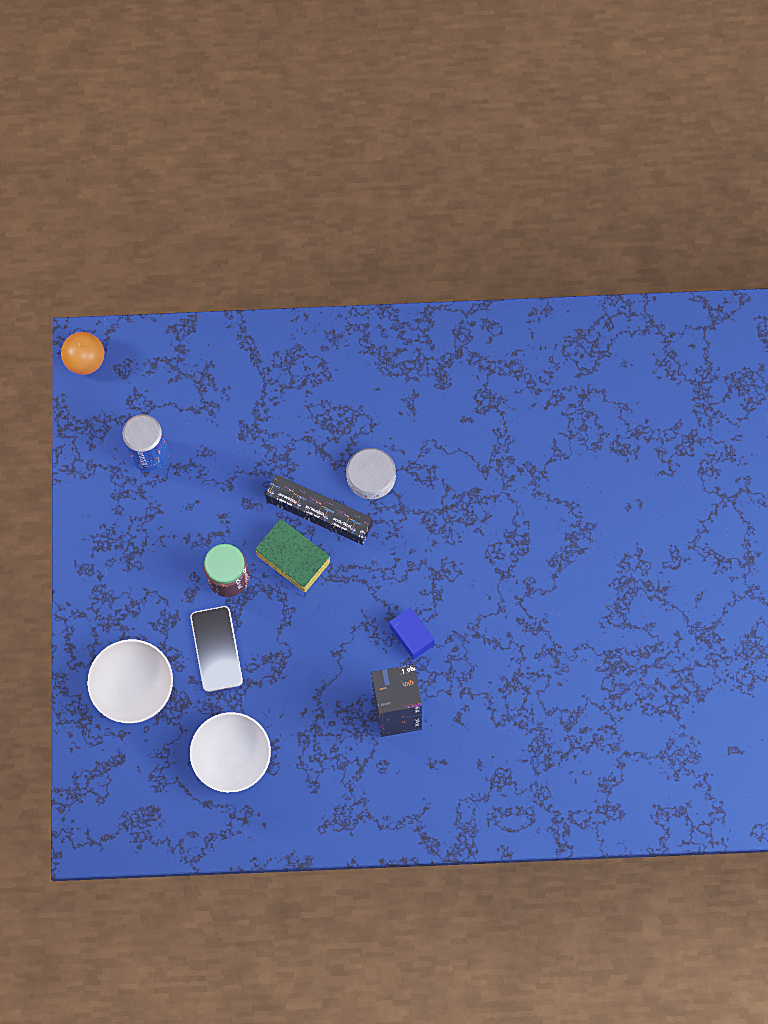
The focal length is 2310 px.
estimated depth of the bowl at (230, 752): 12.7 ft.
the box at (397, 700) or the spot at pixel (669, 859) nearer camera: The box at (397, 700).
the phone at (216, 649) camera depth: 12.8 ft.
